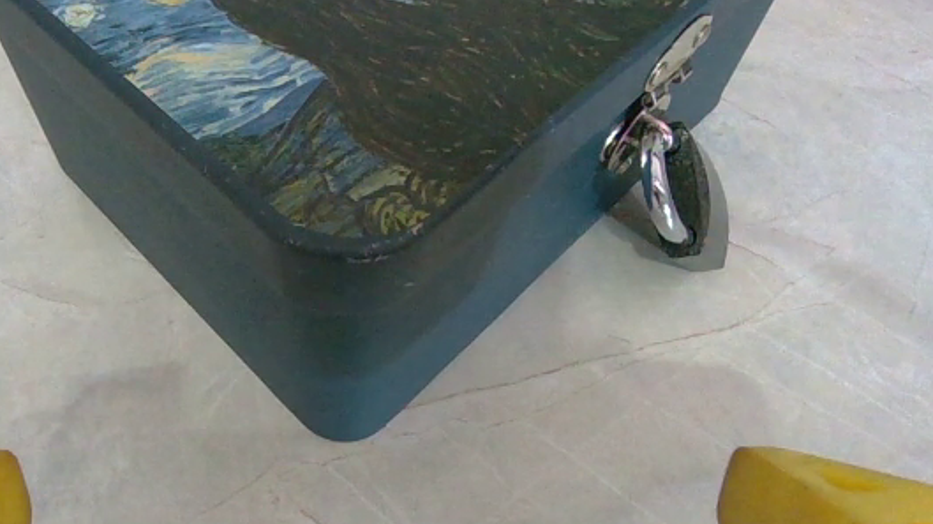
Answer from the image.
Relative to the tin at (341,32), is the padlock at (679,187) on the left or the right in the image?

right

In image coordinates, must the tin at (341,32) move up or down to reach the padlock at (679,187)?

down

